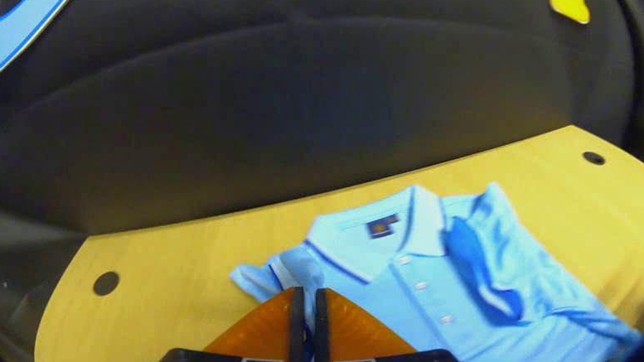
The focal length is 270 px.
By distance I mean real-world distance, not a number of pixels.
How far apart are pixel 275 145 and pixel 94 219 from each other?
0.32 m

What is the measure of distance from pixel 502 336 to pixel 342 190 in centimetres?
29.5

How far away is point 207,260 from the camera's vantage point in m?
0.30

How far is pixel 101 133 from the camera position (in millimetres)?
205

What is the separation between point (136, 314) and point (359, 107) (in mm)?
376

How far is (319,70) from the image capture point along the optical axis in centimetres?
23.0

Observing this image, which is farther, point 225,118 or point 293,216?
point 293,216

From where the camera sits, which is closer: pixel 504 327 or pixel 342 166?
pixel 504 327

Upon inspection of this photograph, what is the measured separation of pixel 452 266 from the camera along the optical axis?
0.23 meters

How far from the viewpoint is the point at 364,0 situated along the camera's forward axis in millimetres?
184

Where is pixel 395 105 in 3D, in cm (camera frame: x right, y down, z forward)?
(8.4, -9.6, 28.0)

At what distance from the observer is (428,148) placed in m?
0.35

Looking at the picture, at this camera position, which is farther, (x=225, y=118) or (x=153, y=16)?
(x=225, y=118)

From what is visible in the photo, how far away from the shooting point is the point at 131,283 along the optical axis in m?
0.26

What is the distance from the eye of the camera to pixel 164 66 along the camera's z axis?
0.18 metres

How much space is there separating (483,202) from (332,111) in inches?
8.34

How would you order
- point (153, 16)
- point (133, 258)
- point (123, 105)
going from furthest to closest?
point (133, 258) → point (123, 105) → point (153, 16)

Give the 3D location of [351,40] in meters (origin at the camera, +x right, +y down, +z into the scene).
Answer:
(0.028, -0.147, 0.213)

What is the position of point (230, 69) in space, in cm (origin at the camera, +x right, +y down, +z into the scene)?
(-8.0, -11.2, 20.6)

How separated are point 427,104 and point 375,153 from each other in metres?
0.10

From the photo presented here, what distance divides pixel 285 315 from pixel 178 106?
0.22 meters

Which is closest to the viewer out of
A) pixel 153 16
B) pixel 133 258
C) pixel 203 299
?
pixel 153 16

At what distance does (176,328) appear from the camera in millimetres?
206
